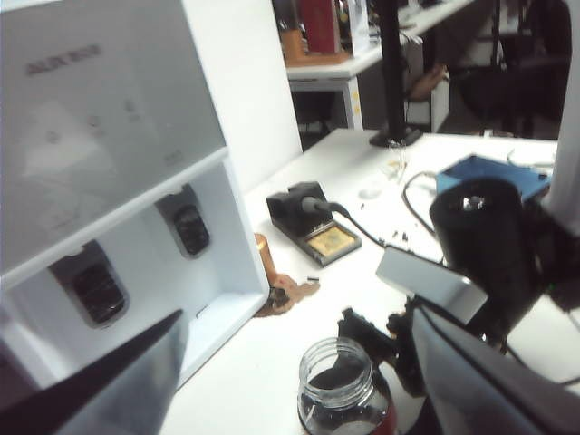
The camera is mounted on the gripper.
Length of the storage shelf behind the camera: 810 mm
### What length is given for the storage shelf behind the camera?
The storage shelf is given as 810 mm long.

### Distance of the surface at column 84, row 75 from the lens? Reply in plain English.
0.30 m from the camera.

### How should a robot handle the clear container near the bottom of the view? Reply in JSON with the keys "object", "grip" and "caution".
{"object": "open glass jar", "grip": "hold it gently around the sides and keep it upright", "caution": "it looks breakable and has no lid, so avoid squeezing hard or tipping it"}

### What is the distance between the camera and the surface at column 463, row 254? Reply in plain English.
About 0.28 m.

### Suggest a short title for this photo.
Robot gripper over a cluttered workbench

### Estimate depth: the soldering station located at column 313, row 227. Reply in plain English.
Roughly 0.62 m.

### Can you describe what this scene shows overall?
A white worktable holds an open clear glass jar, a soldering iron stand, a blue tray and some dark equipment. A large white and grey panel or case with two dark oval openings stands on the left, and blurry gripper fingers show at the bottom. More desks and office items are visible in the background.

